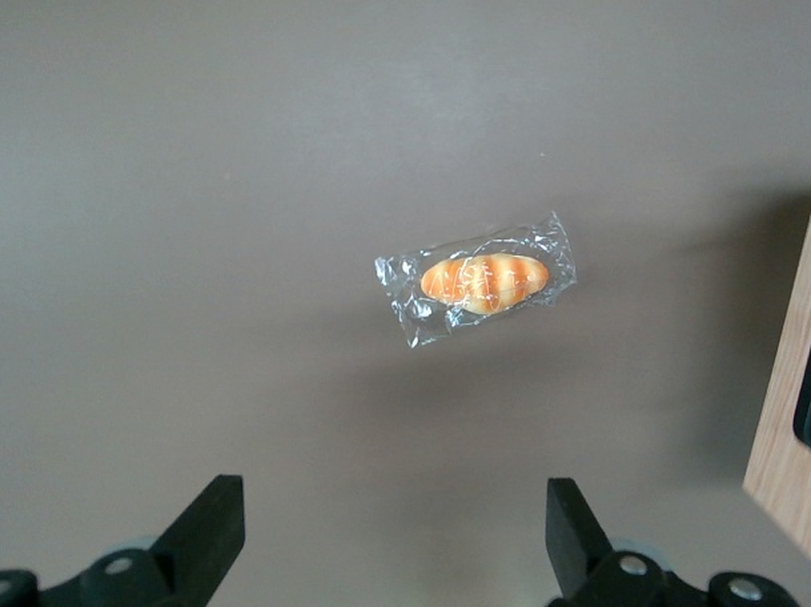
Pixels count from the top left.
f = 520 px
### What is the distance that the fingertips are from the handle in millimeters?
Roughly 334 mm

